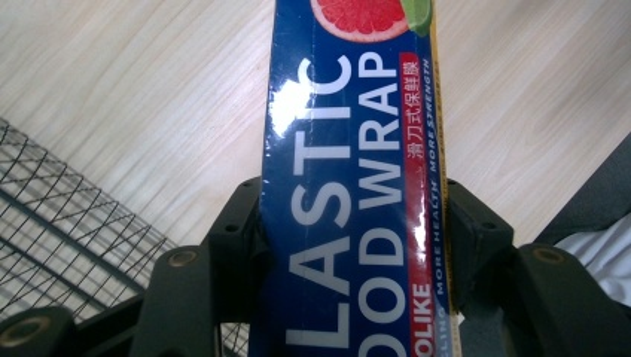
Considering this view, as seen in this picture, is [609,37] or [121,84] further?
[609,37]

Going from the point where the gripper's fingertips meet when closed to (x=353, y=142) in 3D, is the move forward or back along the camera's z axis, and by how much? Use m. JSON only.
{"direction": "back", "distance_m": 0.027}

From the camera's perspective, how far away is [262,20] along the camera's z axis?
0.247 m

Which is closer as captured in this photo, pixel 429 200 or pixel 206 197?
pixel 429 200

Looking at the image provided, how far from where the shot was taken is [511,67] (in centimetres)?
27.9

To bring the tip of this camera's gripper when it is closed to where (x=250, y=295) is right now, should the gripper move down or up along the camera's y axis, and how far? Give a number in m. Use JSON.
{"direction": "down", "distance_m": 0.022}

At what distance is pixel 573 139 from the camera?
0.966ft

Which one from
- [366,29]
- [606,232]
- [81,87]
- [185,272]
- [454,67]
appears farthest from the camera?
[606,232]

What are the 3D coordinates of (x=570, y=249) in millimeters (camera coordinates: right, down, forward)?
(326, 91, 406)

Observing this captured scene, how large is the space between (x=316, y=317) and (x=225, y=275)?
24 millimetres

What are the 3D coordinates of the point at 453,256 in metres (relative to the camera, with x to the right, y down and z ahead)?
(0.034, 0.019, 0.079)

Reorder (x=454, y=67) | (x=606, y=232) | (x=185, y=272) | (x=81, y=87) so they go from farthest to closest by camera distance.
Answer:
(x=606, y=232) → (x=454, y=67) → (x=81, y=87) → (x=185, y=272)

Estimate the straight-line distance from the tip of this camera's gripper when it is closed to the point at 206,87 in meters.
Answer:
0.180

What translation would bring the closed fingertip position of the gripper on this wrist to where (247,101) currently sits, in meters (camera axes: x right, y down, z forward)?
(-0.062, -0.066, 0.139)

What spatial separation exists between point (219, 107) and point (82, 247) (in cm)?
14.9

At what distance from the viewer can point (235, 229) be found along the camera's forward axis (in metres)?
0.076

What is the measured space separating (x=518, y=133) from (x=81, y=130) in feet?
1.175

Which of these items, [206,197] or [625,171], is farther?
[625,171]

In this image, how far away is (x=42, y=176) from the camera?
0.769 feet

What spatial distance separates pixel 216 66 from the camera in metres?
0.246

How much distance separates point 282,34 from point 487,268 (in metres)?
0.084

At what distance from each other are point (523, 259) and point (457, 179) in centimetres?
23.2

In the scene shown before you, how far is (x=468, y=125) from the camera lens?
0.913ft

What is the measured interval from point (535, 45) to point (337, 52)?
0.276 meters

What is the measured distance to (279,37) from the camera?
9.6 centimetres

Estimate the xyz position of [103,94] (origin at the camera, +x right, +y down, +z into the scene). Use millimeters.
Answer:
(-155, -62, 236)

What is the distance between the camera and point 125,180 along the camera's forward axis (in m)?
0.244
